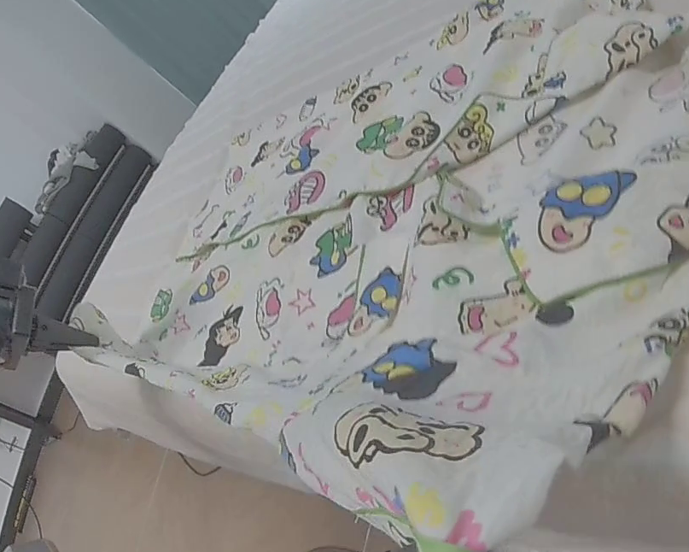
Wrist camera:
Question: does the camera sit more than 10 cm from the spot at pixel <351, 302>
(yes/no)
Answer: Yes.

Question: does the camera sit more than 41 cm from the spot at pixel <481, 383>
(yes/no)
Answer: No.

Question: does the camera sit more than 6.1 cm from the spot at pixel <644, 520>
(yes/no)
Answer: Yes.

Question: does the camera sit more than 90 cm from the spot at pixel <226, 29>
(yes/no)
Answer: Yes.

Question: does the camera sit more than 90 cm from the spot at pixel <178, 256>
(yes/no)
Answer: No.

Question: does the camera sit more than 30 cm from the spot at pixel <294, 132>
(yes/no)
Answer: Yes.

